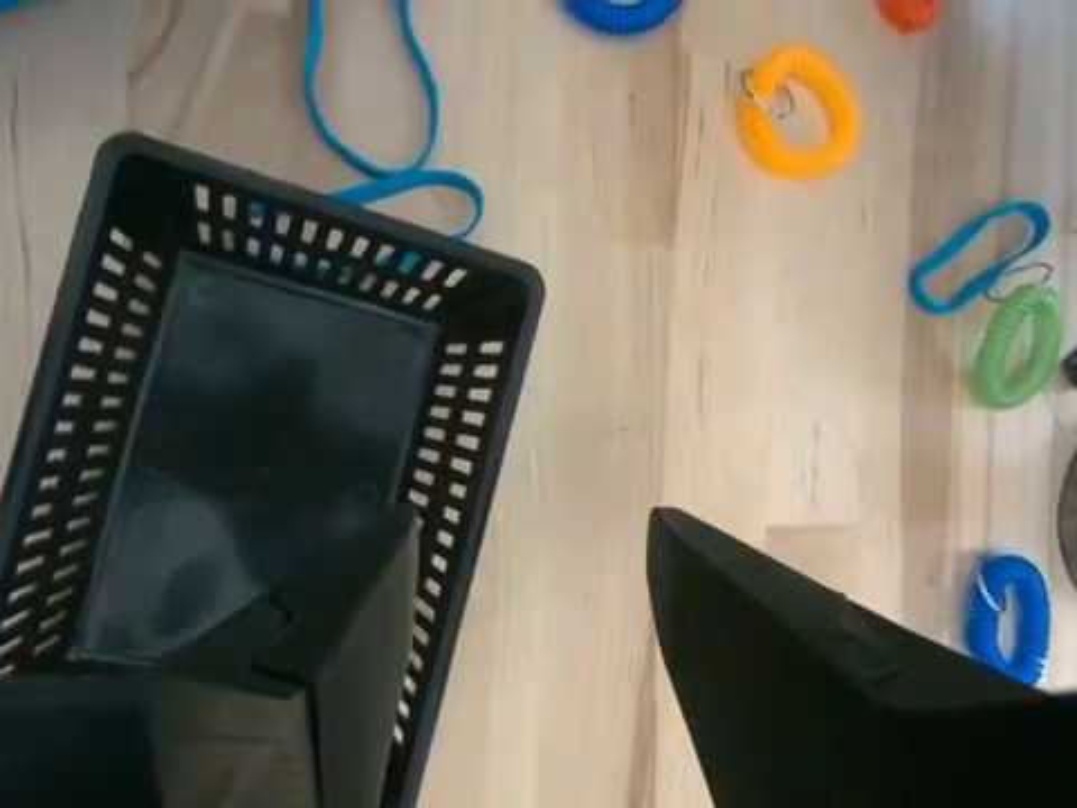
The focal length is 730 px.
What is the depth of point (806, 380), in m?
0.286
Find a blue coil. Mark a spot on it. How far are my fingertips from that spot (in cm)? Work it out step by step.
Where the fingertips would meet: at (549, 532), depth ≈ 10.9 cm
Blue coil: at (1010, 573), depth ≈ 30.8 cm
Ahead = object depth - fingertip depth = 30.8 - 10.9 = 19.9 cm
Right of the fingertips ≈ 21.7 cm
Down from the fingertips ≈ 5.2 cm
Straight-line distance = sqrt(ahead^2 + right^2 + down^2) = sqrt(19.9^2 + 21.7^2 + 5.2^2) = 29.9 cm
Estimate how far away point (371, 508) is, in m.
0.239
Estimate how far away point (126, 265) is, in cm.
18.6
